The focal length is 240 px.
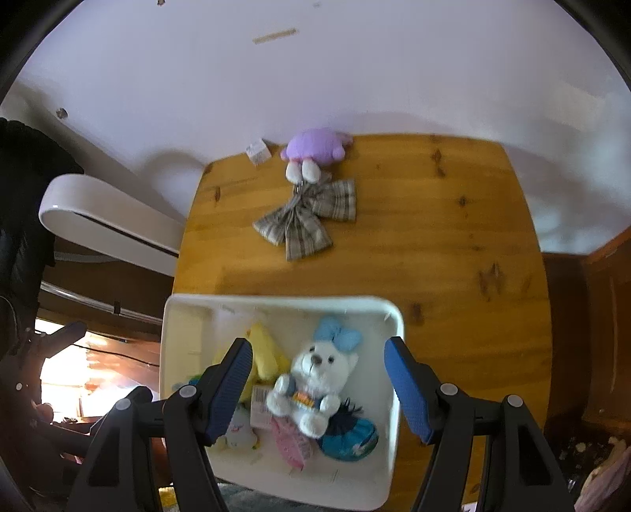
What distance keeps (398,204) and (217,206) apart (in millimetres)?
341

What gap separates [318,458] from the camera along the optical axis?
0.26 meters

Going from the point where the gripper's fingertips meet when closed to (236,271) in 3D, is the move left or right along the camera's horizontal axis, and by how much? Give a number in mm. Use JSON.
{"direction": "left", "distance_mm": 131}

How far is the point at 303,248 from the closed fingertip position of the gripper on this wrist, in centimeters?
24.1

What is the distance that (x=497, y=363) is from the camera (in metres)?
0.24

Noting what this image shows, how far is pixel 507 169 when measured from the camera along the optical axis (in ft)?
0.99

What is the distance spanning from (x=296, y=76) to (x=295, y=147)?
0.13m

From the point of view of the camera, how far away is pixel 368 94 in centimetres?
31.9

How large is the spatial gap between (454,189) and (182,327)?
0.49 meters

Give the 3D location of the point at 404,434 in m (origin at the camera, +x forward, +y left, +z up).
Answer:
(0.248, -0.120, -0.227)

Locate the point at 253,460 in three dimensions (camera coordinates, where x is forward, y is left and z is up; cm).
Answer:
(25.8, 8.7, -28.5)

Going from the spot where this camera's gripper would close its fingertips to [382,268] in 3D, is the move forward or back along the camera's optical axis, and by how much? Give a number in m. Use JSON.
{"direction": "forward", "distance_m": 0.200}

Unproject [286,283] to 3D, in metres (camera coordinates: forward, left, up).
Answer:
(0.363, 0.041, -0.029)

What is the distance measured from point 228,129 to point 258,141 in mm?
72

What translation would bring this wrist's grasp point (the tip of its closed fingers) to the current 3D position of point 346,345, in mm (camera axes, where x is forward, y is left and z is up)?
(153, -39, -63)

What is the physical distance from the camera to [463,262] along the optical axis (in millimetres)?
296

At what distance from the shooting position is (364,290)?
12.89 inches

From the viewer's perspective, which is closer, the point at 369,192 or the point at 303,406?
the point at 303,406

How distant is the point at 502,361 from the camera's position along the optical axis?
0.24 m

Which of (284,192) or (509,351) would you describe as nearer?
(509,351)

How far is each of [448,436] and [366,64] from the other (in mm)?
412

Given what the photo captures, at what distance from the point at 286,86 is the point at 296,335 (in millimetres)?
400

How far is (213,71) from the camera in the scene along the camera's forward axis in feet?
0.96

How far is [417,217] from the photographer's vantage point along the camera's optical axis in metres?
0.34
